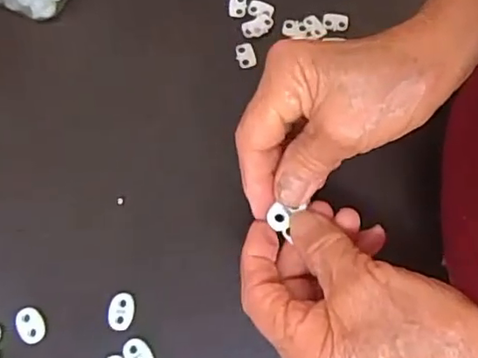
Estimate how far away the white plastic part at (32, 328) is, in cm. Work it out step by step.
Endpoints: (30, 306), (30, 344)
True size ≈ 2.4 cm
Size in the image = 344 − 306 = 38 px
Focal length ≈ 560 px
Distance = focal length × true size ÷ size in the image = 560 × 2.4 ÷ 38 = 35.4 cm
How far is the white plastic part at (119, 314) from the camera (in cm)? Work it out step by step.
Endpoints: (121, 292), (121, 331)
True size ≈ 2.5 cm
Size in the image = 331 − 292 = 39 px
Distance = focal length × true size ÷ size in the image = 560 × 2.5 ÷ 39 = 35.9 cm
